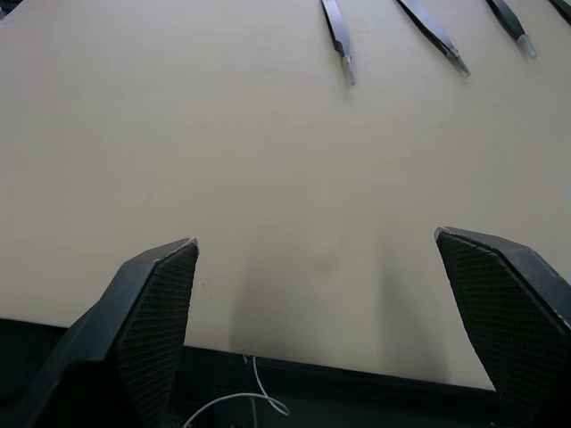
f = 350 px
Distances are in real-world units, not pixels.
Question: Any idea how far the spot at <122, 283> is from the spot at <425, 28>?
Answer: 22.9 cm

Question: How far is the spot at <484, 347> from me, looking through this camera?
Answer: 7.8 cm

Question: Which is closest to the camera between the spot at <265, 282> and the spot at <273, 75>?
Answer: the spot at <265, 282>

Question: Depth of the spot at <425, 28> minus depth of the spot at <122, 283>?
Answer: 14.8 cm

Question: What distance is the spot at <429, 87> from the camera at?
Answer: 19.0 cm

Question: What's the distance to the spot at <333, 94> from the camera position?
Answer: 18.6 cm

